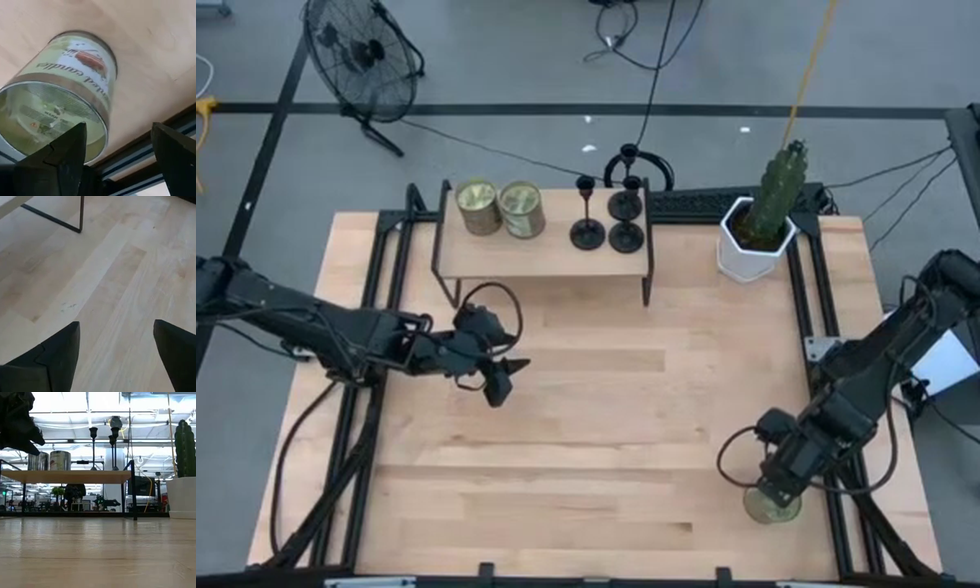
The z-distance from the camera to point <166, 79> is 18 centimeters.
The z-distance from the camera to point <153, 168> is 25 centimeters.
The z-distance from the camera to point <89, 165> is 29 centimeters.
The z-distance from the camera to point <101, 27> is 16 centimeters.
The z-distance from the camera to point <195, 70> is 17 centimeters.
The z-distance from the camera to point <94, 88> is 11 centimeters.
